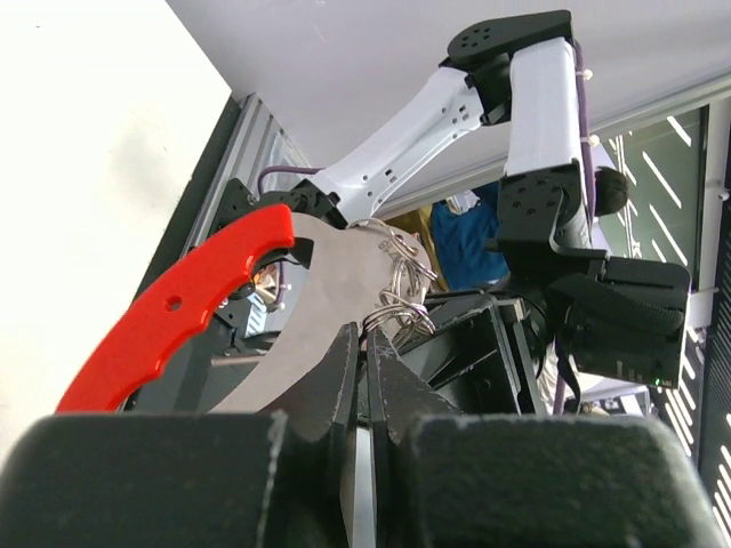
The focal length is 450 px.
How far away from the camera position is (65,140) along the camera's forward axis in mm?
368

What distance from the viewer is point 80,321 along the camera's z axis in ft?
1.108

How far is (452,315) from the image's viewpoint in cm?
19.3

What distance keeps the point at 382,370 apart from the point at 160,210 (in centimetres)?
41.6

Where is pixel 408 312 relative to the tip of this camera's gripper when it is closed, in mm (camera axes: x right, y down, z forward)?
(16, -6, 7)

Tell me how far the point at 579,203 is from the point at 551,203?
0.019 metres

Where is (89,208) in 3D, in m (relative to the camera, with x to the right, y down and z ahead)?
(-0.233, -0.061, 0.372)

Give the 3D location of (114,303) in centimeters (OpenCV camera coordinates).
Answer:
(-21.1, 1.8, 37.0)

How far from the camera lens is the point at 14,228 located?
0.312 meters

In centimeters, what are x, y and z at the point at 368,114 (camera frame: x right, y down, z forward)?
(0.1, -27.3, 73.3)

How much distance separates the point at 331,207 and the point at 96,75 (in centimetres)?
25.3

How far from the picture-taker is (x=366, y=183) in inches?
18.27

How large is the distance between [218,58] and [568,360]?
0.631 metres

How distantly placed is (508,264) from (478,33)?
0.990 feet

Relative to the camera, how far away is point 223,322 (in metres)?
0.477

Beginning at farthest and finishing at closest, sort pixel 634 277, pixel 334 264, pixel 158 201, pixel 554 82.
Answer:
1. pixel 158 201
2. pixel 554 82
3. pixel 634 277
4. pixel 334 264

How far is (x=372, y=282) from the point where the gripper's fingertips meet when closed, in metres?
0.022

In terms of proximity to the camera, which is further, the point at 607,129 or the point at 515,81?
the point at 607,129

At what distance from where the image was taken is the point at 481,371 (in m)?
0.210

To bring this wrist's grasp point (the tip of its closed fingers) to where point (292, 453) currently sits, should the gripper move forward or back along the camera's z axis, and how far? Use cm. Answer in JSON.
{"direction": "back", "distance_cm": 11.1}

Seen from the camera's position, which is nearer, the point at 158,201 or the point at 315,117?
the point at 158,201

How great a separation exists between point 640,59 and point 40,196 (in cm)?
79.4

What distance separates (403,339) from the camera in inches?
6.53

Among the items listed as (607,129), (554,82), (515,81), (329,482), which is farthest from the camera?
(607,129)

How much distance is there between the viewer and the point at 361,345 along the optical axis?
129 millimetres

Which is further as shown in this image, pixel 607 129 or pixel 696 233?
pixel 696 233

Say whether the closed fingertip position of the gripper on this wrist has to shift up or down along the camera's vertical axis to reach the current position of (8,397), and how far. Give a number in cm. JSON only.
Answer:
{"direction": "down", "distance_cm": 5.7}
